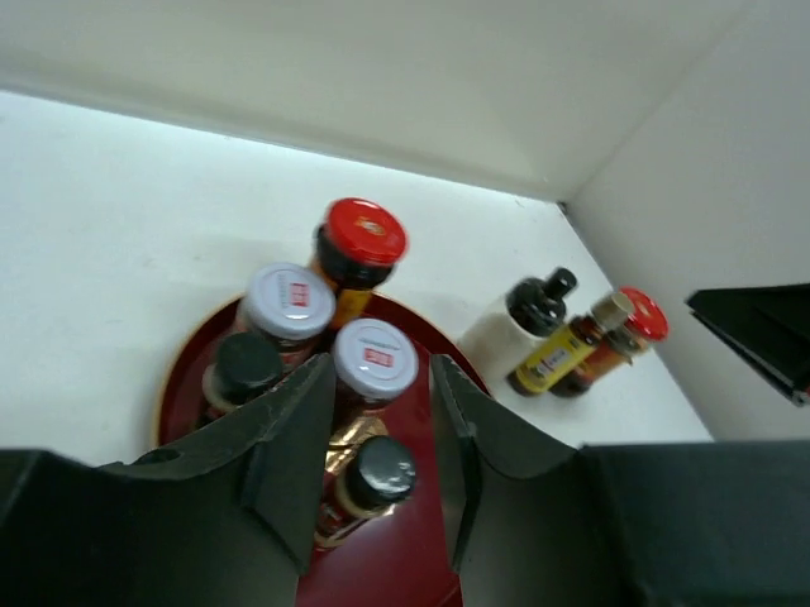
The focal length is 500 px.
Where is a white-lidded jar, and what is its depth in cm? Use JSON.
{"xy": [287, 302], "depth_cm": 34.0}
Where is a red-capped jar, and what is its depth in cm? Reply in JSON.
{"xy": [361, 240], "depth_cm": 35.3}
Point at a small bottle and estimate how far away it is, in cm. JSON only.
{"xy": [575, 340], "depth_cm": 47.6}
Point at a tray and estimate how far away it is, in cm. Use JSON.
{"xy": [392, 562], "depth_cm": 36.1}
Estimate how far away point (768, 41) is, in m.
0.659
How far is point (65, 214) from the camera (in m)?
0.418
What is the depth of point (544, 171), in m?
0.855
